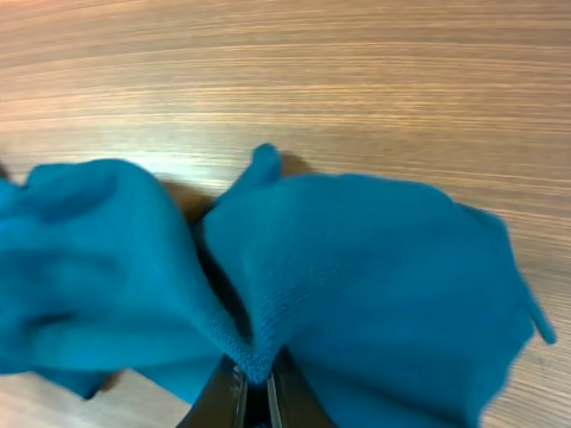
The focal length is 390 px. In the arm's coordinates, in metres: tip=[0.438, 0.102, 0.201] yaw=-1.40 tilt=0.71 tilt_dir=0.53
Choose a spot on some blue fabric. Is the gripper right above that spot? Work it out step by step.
Blue fabric: at (51, 279)
Spot straight below the gripper: (345, 318)
Error right in the picture ≈ -0.242 m
Error up in the picture ≈ 0.029 m
Picture right, in the arm's axes = (cos(yaw), sin(yaw)) = (cos(-1.40), sin(-1.40)) = (0.170, -0.985)
Picture up, in the arm's axes = (-sin(yaw), cos(yaw)) = (0.985, 0.170)
Move = error right × picture right + error up × picture up = -0.242 × (0.170, -0.985) + 0.029 × (0.985, 0.170) = (-0.013, 0.243) m
New position = tip + move = (0.438, 0.102) + (-0.013, 0.243) = (0.425, 0.345) m
Length of the move = √((-0.013)² + 0.243²) = 0.243 m
Lined up (within 0.02 m)? 0.243 ≥ 0.02, so no
